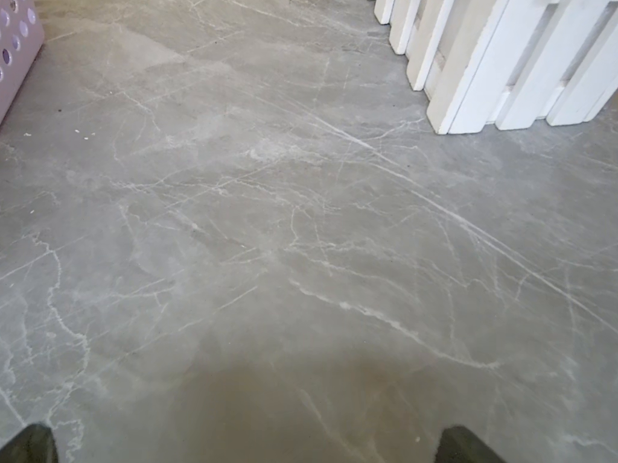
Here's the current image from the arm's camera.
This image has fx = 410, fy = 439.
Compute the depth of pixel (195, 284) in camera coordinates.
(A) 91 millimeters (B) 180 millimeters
B

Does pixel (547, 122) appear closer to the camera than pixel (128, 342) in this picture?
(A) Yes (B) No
B

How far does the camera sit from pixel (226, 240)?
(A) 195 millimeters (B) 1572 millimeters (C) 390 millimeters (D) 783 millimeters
A

